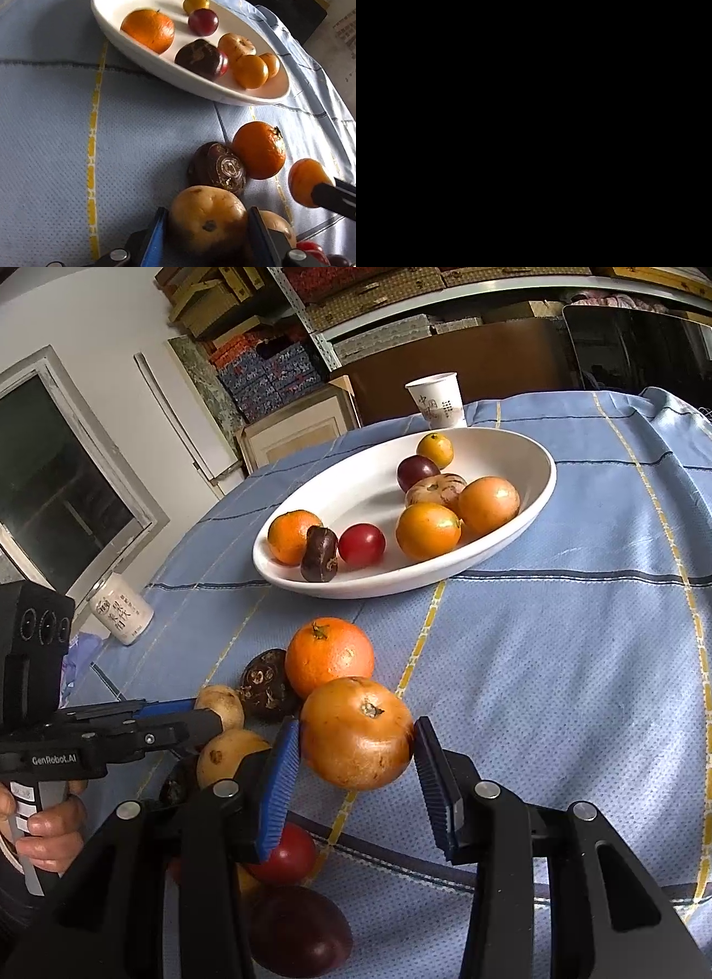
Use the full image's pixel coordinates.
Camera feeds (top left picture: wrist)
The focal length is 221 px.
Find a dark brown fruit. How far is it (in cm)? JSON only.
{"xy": [217, 167], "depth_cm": 13.8}
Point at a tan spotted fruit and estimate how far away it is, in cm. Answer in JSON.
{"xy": [206, 222], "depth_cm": 10.7}
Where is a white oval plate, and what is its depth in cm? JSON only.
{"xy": [113, 3], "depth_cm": 18.5}
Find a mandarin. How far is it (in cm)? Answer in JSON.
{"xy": [258, 149], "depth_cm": 15.6}
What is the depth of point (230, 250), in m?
0.112
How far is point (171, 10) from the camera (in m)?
0.262
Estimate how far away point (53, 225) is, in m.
0.092
